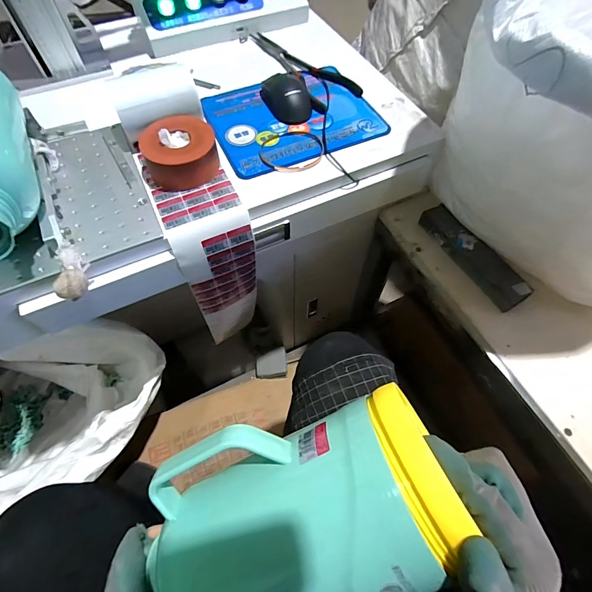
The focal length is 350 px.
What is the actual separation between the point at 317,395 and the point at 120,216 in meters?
0.338

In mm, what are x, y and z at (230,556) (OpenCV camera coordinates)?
(-46, 182, 248)

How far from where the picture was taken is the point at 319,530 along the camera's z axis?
0.752ft

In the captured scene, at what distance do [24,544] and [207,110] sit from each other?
59.6cm

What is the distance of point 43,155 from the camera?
1.563ft

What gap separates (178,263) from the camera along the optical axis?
0.473m

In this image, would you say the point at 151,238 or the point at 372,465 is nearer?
the point at 372,465

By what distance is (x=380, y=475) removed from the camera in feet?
0.741

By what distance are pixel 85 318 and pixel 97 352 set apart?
1.214ft

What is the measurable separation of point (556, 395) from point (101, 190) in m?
0.670

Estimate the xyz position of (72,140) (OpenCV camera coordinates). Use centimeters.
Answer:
(-33.5, -23.4, 53.2)

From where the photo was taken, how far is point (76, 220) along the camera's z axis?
1.475ft

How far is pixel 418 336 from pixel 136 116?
0.714 metres

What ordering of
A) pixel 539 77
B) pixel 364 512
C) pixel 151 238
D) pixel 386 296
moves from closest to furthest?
pixel 364 512, pixel 539 77, pixel 151 238, pixel 386 296

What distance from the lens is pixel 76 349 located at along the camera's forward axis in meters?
0.798

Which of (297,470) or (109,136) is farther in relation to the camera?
(109,136)

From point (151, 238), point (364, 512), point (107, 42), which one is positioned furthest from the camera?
point (107, 42)

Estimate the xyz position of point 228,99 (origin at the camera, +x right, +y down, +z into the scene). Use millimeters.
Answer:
(-110, -322, 579)

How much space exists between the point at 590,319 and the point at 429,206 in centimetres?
29.4

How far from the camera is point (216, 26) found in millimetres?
663

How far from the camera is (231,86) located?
1.998ft

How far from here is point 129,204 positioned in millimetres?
466

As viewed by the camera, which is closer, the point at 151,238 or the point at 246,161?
the point at 151,238
